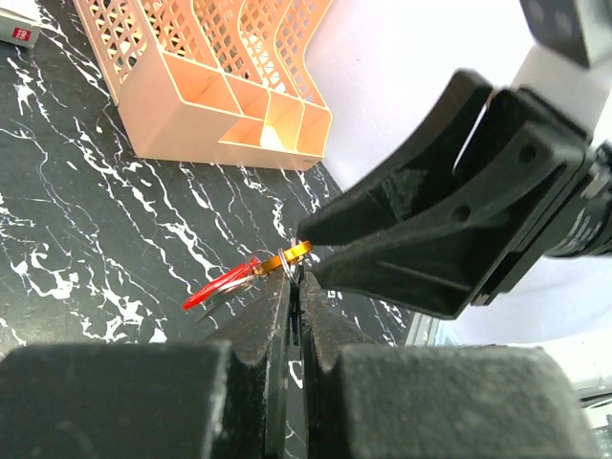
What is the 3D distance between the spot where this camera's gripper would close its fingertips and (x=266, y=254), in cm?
31.7

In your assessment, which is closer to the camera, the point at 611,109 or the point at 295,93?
the point at 611,109

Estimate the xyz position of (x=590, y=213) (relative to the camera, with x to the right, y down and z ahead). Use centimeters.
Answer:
(13.6, -0.9, 17.2)

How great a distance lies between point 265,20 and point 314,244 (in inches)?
19.36

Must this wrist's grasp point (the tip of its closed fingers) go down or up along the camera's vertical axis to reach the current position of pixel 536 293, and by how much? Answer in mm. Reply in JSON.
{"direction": "down", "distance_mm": 94}

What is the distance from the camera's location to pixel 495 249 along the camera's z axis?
16.8 centimetres

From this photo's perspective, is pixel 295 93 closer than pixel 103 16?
No

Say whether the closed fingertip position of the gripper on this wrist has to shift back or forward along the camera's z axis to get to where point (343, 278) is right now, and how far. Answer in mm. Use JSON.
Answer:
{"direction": "forward", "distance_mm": 41}

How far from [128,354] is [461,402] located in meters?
0.029

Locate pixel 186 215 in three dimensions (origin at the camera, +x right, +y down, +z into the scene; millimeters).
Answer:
(-119, -17, 399)

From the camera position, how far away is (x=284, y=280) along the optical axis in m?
0.129

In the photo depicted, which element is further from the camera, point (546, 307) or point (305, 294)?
point (546, 307)

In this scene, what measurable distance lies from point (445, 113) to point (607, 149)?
69 millimetres

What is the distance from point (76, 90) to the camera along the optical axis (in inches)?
14.68

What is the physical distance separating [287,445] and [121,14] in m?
0.462

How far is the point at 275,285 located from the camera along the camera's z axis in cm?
12.2

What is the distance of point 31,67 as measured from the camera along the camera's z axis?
1.136 ft

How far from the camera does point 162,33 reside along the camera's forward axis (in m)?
0.479

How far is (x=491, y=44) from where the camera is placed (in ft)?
1.896

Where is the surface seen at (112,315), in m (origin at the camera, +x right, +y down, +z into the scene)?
(-0.146, 0.065, 0.291)

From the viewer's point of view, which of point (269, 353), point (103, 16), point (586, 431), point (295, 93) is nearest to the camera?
point (586, 431)

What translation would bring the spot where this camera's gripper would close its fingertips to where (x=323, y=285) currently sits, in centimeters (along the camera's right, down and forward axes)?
(1.4, 0.8, 4.0)

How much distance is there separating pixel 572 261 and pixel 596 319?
11.7 centimetres

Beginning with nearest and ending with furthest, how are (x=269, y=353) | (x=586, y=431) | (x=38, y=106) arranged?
(x=586, y=431) → (x=269, y=353) → (x=38, y=106)

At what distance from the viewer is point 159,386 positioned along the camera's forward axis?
31mm

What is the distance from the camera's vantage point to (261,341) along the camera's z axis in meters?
0.078

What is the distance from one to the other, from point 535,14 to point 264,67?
0.474m
